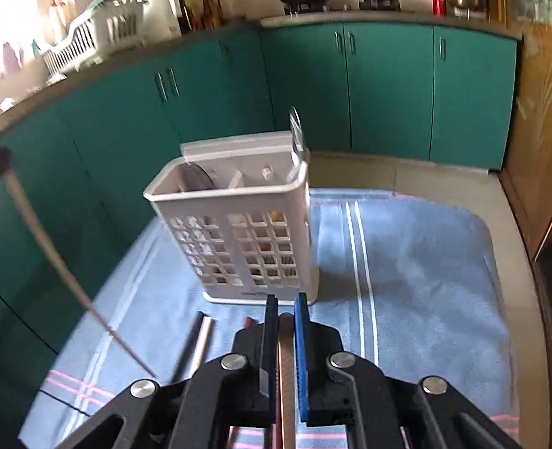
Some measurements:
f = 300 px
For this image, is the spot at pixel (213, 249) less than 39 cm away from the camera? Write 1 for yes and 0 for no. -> 1
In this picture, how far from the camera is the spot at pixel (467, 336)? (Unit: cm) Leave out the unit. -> 24.4
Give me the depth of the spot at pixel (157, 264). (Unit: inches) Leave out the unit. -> 16.2
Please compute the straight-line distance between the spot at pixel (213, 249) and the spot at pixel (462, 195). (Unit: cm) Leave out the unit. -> 130.2
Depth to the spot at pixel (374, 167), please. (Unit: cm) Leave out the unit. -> 144.9
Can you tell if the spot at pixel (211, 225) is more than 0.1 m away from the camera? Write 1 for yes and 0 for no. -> 1
